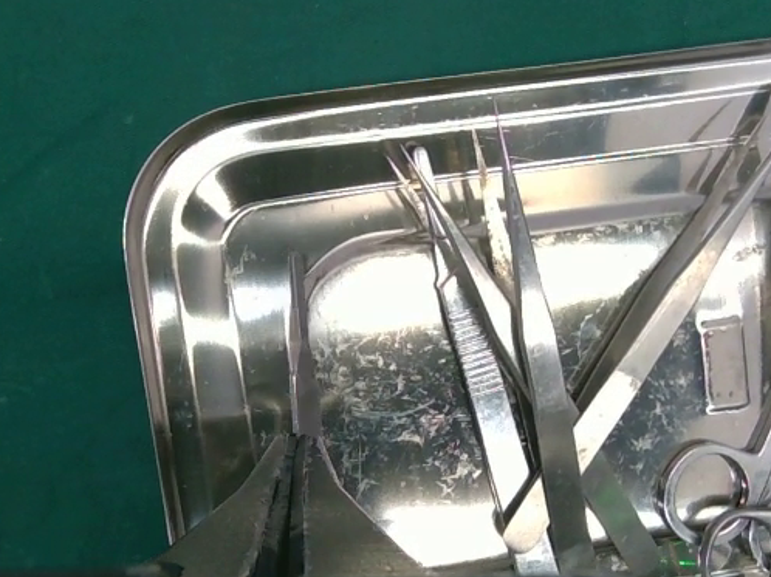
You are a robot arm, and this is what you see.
My fingers vs the steel tray near column 172, row 368: how far apart, left to right?
Left by 33 millimeters.

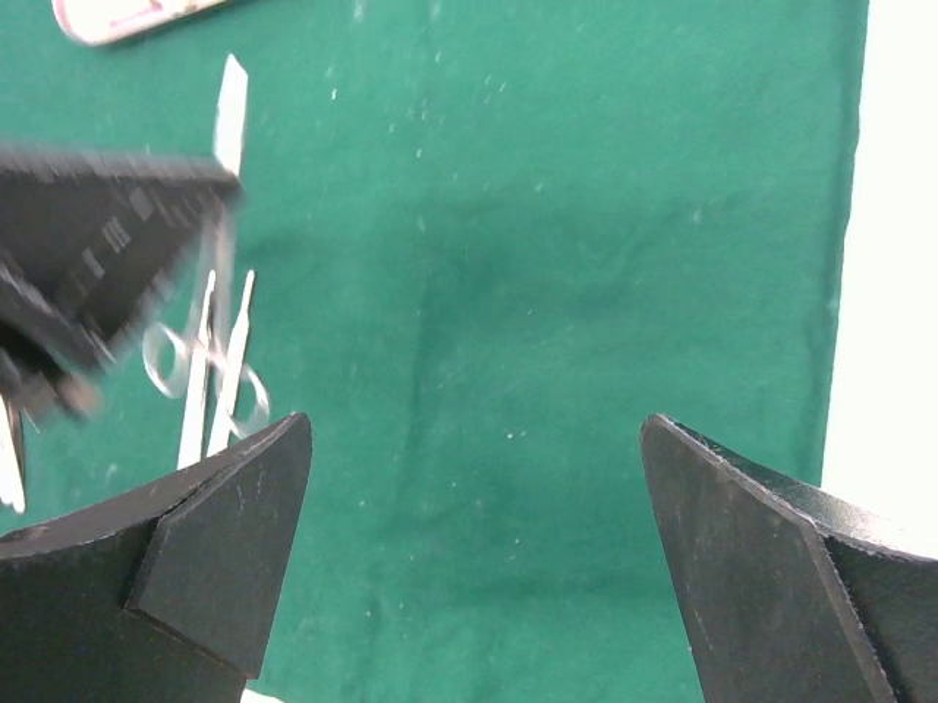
My fingers vs the scissor-like instrument near column 205, row 365: how far apart, left to right?
Left by 154 millimeters.

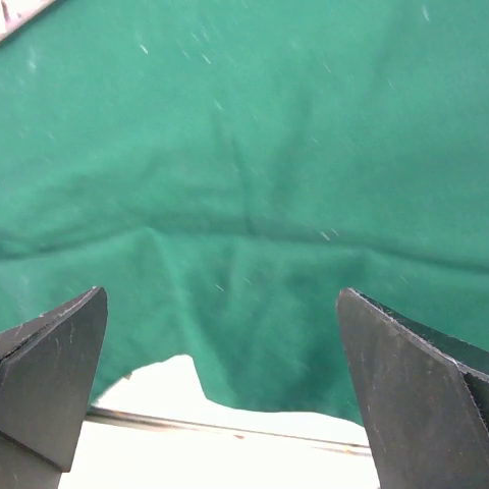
My fingers vs the cloth near column 248, row 153: how far apart, left to right?
Right by 16 millimeters.

